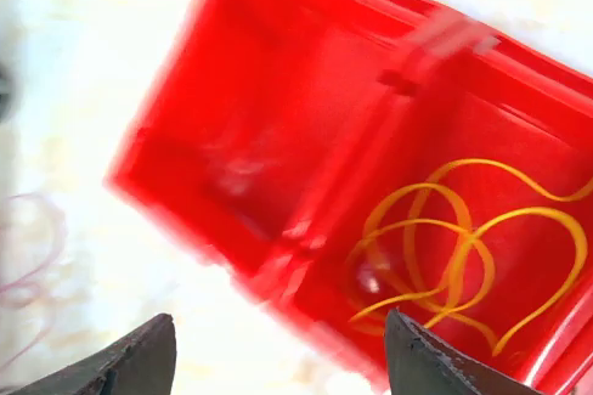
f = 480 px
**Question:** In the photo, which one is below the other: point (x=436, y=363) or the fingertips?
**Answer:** point (x=436, y=363)

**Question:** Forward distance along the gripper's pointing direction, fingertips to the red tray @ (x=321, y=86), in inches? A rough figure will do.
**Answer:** 8 in

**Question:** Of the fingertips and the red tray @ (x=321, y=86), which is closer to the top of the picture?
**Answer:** the red tray @ (x=321, y=86)

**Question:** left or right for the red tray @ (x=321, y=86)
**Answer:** right

